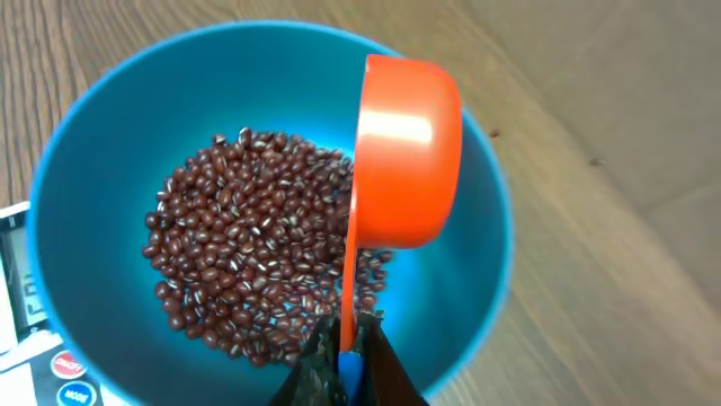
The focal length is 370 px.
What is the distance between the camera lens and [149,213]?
164 mm

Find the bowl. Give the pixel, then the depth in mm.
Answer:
(67, 169), 125 mm

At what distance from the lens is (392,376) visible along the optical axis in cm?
6.3

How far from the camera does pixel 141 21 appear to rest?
28.8 centimetres

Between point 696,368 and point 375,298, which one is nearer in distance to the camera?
point 375,298

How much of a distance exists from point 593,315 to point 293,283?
0.710 feet

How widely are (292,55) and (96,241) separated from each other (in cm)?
11.5

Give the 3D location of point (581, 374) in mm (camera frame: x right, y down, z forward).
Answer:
(144, 111, 232)

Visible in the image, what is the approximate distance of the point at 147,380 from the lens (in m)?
0.11

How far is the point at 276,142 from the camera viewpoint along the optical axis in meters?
0.20

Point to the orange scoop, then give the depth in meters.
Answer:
[406,158], 0.094 meters

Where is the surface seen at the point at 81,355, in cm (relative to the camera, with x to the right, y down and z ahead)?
(-7.1, 4.0, 9.4)

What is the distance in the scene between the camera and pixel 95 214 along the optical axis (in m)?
0.14

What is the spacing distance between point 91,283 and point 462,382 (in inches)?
7.60

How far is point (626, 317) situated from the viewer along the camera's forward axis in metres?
0.26

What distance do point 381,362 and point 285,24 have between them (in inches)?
5.92

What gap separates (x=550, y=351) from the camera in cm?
23.4

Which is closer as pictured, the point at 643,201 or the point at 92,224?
the point at 92,224
